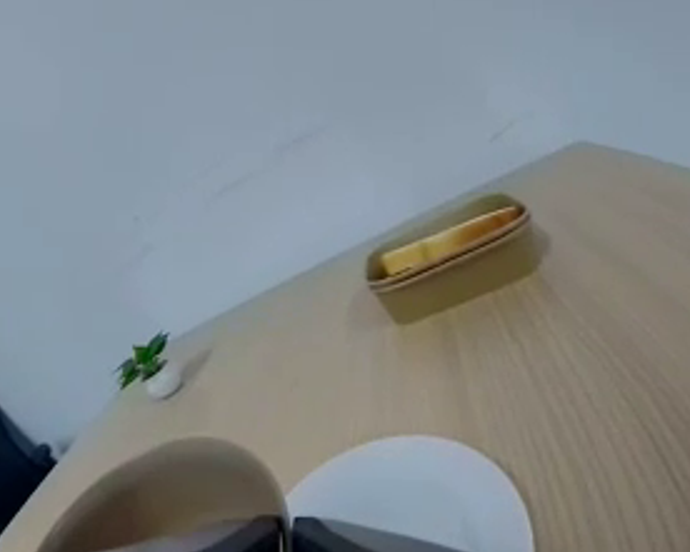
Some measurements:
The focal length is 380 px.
Q: What margin of depth does point column 348, row 373 have over point column 581, row 453?
A: About 17.7 cm.
Q: How far into the scene is the saucer at column 438, row 493, counting from the camera?
A: About 18.3 cm.
Q: Ranking point column 606, row 238 and point column 58, row 128 by distance from the camera, which comes out farther?
A: Point column 58, row 128.
Q: What distance separates point column 591, row 213 from the camera?
A: About 38.0 cm.
Q: distance from camera to point column 203, row 88?
A: About 67.7 cm.
Q: I want to know how far point column 348, row 373 is from the saucer at column 438, row 493.
A: About 17.0 cm.
Q: What is the depth value of point column 296, row 53?
A: About 64.1 cm.
